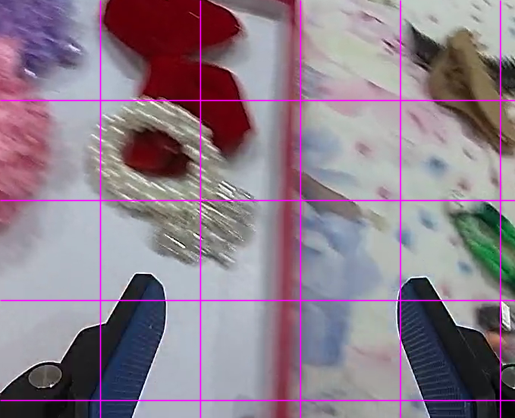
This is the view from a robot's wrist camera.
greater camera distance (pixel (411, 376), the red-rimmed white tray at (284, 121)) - The red-rimmed white tray at (284, 121).
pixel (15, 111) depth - 19.0 centimeters.
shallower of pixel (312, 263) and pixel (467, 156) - Pixel (312, 263).
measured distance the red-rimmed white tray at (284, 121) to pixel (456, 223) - 12.8 centimeters.
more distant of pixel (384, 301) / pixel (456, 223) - Pixel (456, 223).
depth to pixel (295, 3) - 28.6 centimeters.
